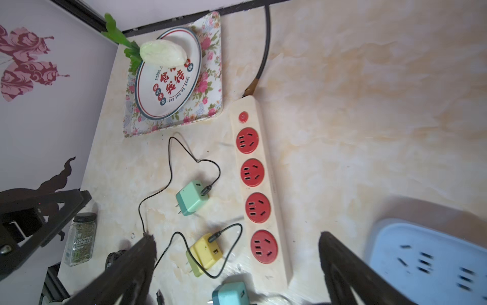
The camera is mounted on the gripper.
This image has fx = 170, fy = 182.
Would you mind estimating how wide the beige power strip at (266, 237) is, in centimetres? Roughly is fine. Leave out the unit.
5
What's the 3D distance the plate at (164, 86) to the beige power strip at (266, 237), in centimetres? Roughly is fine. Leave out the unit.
36
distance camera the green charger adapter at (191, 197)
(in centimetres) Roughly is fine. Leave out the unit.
29
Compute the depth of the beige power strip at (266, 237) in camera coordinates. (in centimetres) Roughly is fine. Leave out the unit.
22
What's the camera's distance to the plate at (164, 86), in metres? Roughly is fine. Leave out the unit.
0.40
